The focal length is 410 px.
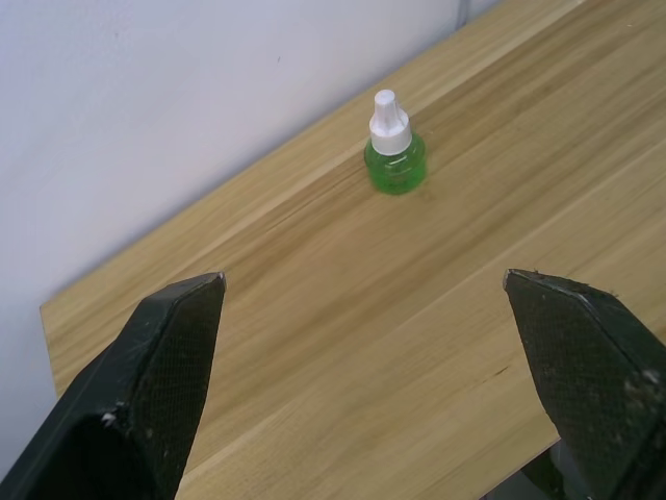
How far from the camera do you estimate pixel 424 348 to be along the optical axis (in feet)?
0.806

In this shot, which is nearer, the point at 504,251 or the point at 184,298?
the point at 184,298

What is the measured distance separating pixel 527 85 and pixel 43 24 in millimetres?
319

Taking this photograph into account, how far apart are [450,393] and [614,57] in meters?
0.270

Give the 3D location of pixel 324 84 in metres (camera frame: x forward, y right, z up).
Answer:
(0.361, -0.004, 0.143)

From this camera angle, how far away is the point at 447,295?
25.5cm

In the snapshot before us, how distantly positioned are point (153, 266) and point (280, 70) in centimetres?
19.6

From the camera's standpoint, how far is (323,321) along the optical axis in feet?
0.897

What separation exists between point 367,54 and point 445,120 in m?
0.104

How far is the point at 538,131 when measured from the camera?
28.5 cm

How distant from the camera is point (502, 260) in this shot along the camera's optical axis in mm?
255

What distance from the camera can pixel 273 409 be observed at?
26.0 centimetres

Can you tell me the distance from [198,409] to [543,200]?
25.2 centimetres

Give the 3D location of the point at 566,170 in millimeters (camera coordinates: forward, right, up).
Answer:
(266, 155, 51)

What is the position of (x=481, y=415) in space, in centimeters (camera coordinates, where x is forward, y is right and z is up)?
(22.2, 8.3, -9.0)

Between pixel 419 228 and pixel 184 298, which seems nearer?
pixel 184 298

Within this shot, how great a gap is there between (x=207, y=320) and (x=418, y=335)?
18.5 centimetres

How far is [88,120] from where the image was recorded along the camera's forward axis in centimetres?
28.2

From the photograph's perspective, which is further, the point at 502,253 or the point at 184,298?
the point at 502,253

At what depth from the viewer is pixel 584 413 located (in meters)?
0.070

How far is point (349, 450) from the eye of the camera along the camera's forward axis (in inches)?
9.23
